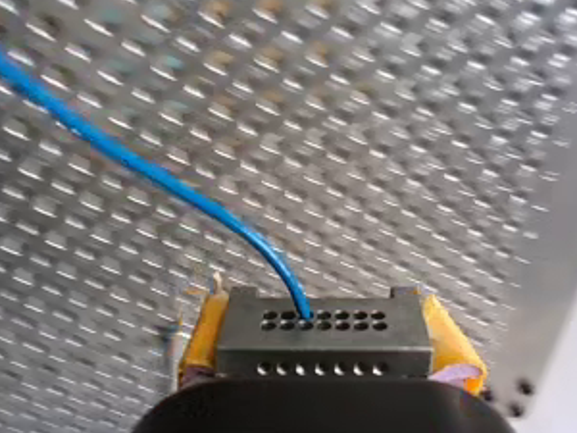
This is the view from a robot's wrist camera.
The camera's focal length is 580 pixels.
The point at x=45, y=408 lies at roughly 348 mm from the camera.
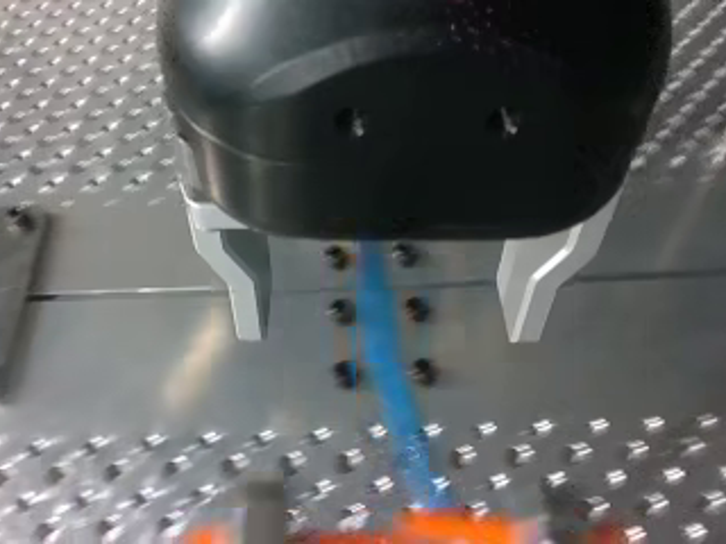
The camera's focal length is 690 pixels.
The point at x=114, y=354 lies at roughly 267 mm from the camera.
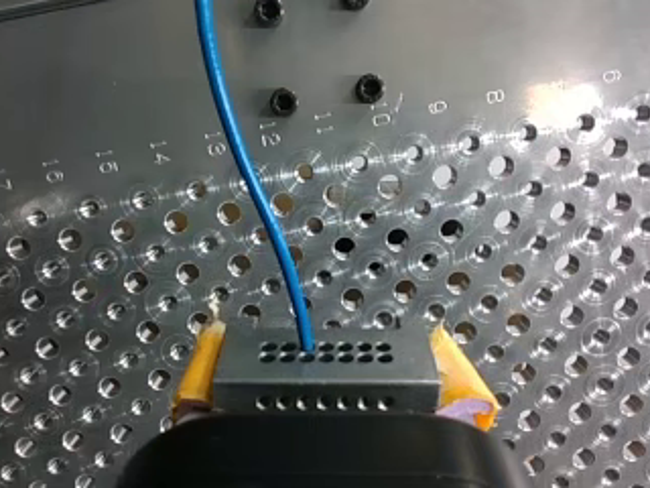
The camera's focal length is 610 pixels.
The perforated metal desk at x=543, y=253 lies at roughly 227 mm from the camera.
